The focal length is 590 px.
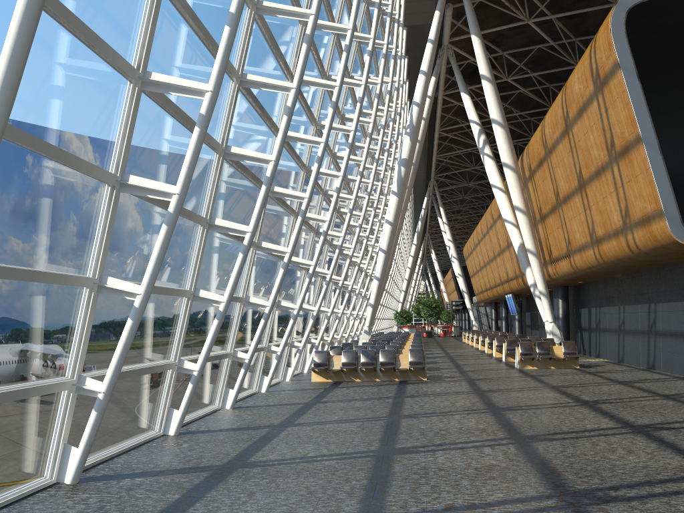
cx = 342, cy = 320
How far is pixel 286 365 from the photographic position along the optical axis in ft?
56.3

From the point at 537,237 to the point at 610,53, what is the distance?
11.4m

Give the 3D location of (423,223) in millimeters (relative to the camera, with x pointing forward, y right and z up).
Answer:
(59723, 8298, 9838)

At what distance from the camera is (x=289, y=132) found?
11599 millimetres

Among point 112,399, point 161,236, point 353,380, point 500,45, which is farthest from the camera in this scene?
point 500,45

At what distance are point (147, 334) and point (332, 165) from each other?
11032 mm

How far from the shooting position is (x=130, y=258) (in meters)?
7.08

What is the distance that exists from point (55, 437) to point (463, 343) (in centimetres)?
3657

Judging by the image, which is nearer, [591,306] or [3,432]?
[3,432]

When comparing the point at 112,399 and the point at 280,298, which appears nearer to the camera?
the point at 112,399

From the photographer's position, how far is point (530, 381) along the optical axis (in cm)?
1543

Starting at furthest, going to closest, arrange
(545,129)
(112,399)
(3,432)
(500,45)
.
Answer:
1. (500,45)
2. (545,129)
3. (112,399)
4. (3,432)

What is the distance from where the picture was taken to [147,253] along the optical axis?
7.46 metres

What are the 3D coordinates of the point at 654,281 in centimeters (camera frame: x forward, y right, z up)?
(1745, 925, 115)

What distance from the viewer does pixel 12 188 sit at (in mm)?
4900

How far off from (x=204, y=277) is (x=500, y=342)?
59.2 feet

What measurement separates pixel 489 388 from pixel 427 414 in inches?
163

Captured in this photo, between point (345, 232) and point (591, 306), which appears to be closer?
point (345, 232)

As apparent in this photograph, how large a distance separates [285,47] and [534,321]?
28.2 metres

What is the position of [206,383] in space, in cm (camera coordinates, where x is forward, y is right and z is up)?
(1085, -249, -117)

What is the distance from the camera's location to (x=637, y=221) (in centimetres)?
1346

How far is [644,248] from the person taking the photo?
13703 millimetres

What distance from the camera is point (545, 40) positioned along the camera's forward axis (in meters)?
33.8
